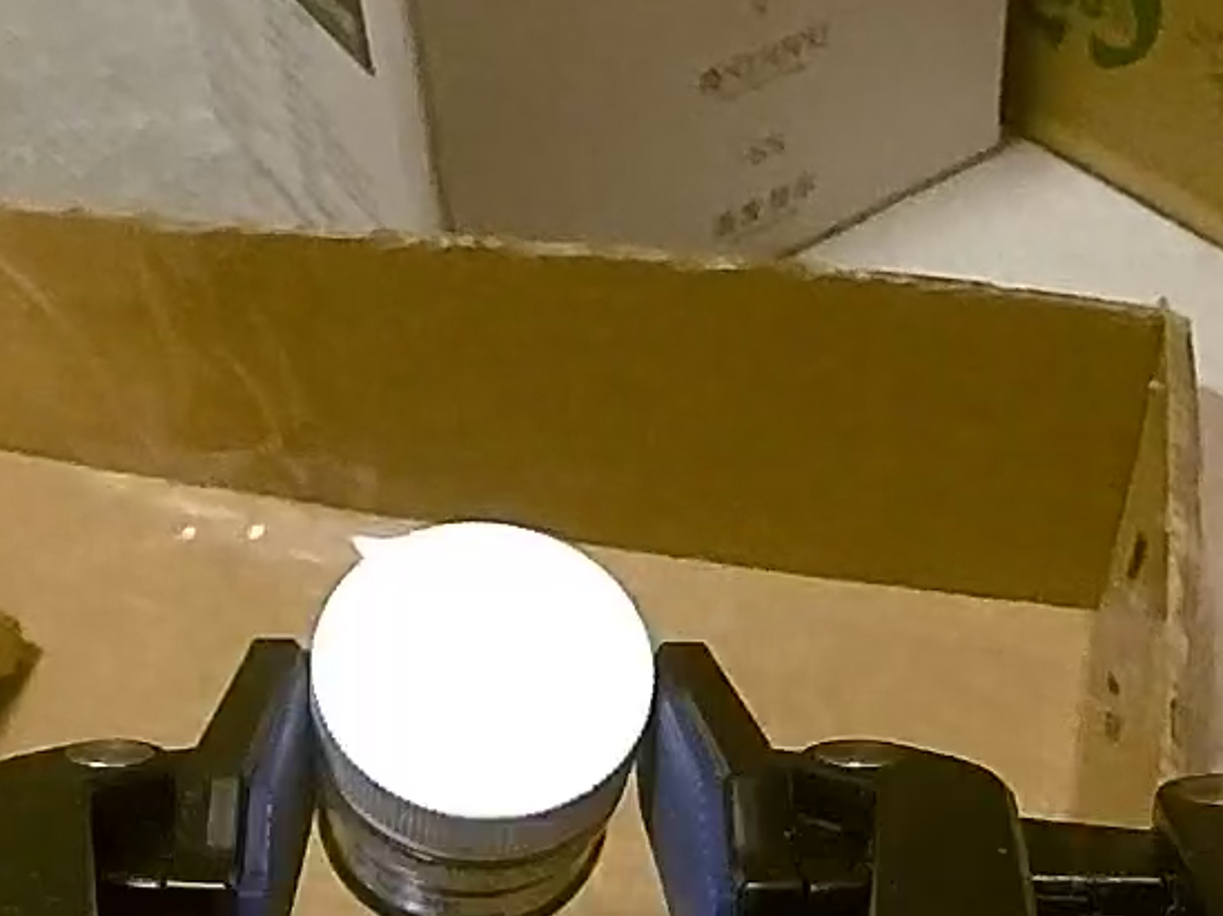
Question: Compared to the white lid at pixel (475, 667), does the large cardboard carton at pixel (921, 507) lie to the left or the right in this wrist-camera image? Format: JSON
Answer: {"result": "right"}

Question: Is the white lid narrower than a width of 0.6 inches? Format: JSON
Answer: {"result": false}

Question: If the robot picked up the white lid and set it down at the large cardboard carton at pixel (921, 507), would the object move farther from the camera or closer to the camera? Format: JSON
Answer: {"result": "farther"}

